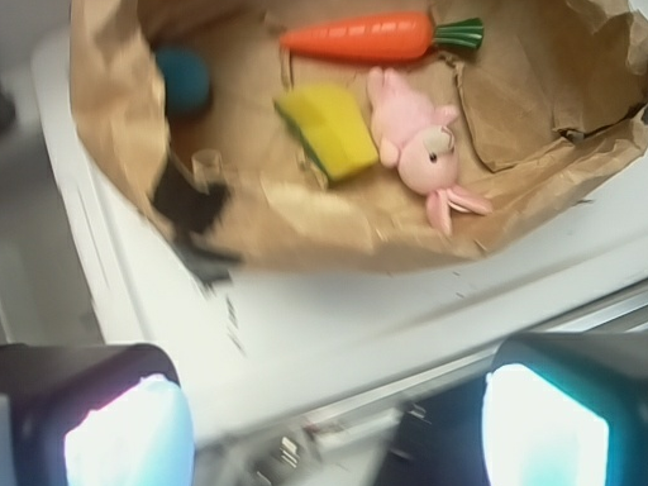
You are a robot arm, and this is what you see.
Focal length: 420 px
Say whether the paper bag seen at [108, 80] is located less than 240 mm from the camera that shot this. Yes
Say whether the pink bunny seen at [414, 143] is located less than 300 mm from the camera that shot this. Yes
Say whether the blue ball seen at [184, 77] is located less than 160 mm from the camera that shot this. No
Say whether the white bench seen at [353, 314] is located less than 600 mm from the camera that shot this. Yes
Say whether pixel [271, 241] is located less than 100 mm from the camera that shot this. No
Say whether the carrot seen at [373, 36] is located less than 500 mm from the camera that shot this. Yes
